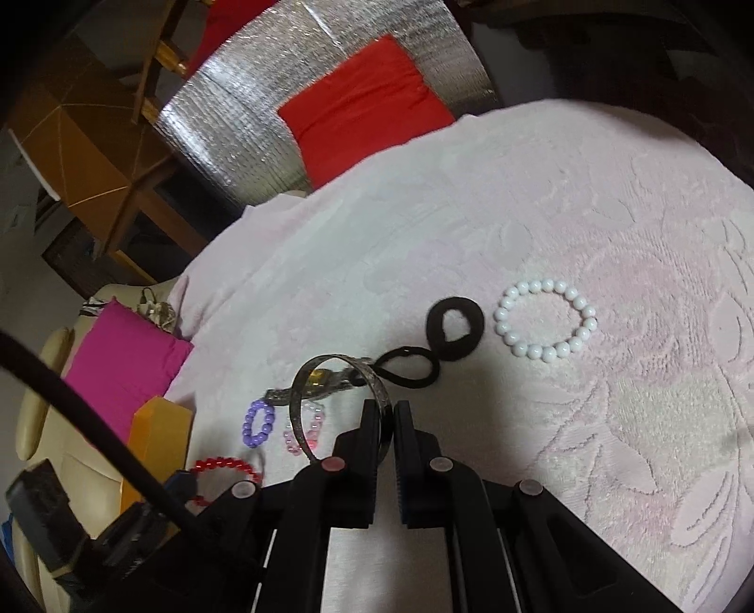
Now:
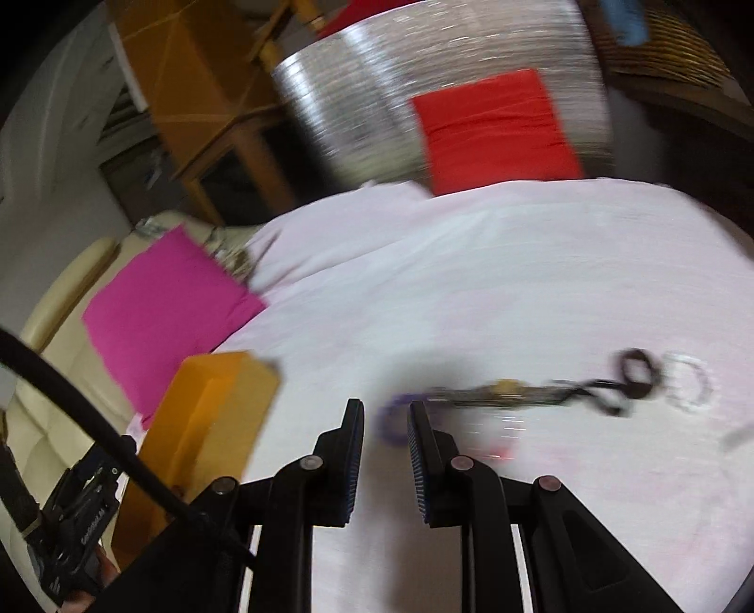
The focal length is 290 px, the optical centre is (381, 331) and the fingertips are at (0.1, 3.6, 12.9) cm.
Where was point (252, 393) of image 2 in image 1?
[170, 428]
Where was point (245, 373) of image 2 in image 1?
[160, 412]
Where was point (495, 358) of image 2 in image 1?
[318, 349]
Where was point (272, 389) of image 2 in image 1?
[189, 421]
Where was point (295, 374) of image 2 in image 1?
[201, 404]
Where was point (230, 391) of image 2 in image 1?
[151, 431]
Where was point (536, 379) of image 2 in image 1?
[335, 364]
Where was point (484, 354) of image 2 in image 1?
[308, 348]
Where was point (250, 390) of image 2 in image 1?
[167, 426]
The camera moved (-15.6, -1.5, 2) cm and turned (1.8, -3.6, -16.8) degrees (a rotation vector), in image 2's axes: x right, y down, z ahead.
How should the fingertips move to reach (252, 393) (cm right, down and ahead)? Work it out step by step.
Same point in image 1: (170, 428)
Lens distortion: too large to triangulate
Depth ≈ 30.2 cm
Right of the camera ≈ -14.7 cm
Down from the camera ≈ 7.1 cm
From the fingertips = (right, down, depth) - fingertips = (-14.7, 7.1, 30.2) - (0.1, 3.6, 12.9) = (-14.8, 3.5, 17.3) cm
Between the fingers? no
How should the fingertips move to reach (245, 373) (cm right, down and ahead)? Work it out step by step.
Same point in image 1: (160, 412)
Lens distortion: too large to triangulate
Depth ≈ 29.6 cm
Right of the camera ≈ -15.3 cm
Down from the camera ≈ 4.7 cm
From the fingertips = (right, down, depth) - fingertips = (-15.3, 4.7, 29.6) - (0.1, 3.6, 12.9) = (-15.4, 1.1, 16.7) cm
Between the fingers? no
